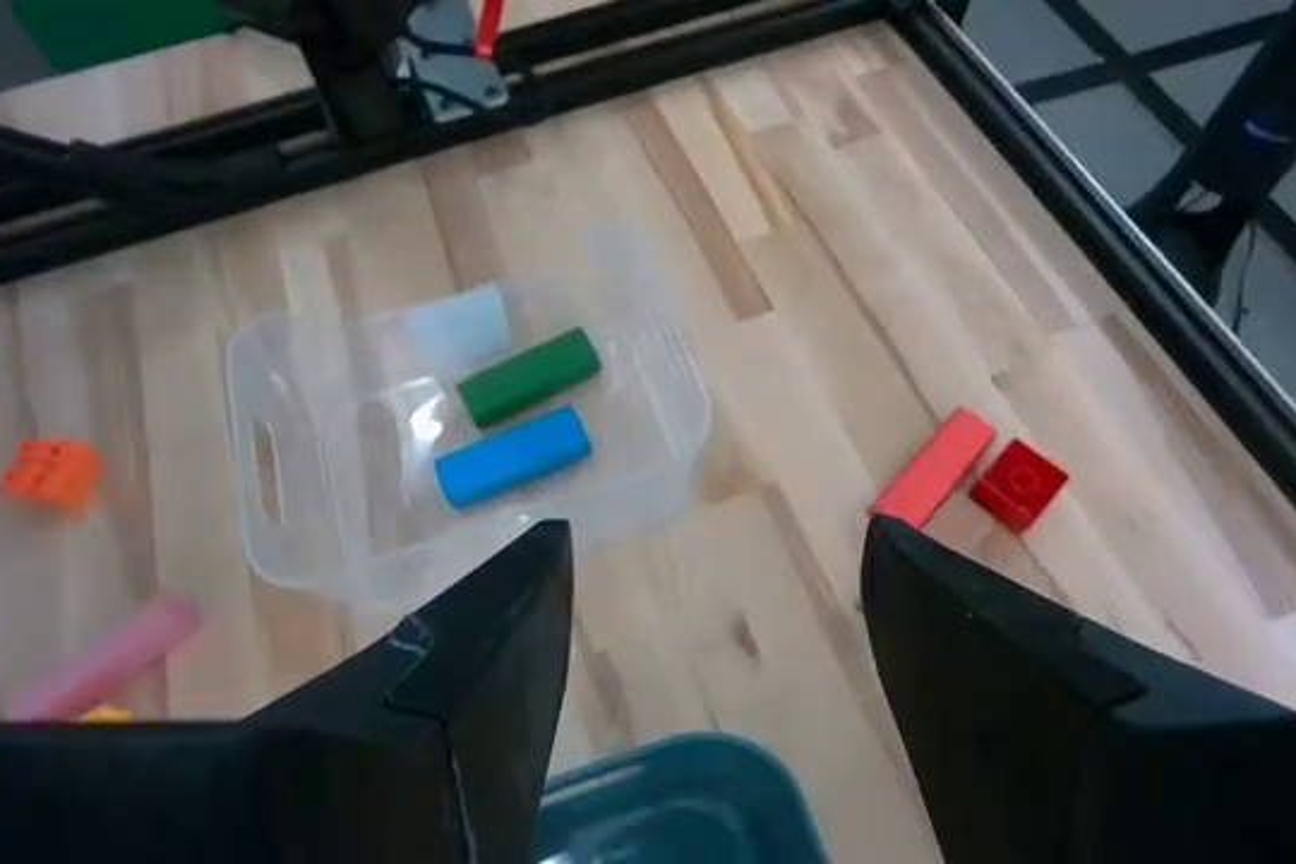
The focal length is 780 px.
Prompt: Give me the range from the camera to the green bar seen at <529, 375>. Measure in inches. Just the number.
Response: 16.2

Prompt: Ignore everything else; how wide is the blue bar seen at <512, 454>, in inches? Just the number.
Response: 1.1

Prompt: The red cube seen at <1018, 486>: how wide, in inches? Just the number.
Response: 1.3

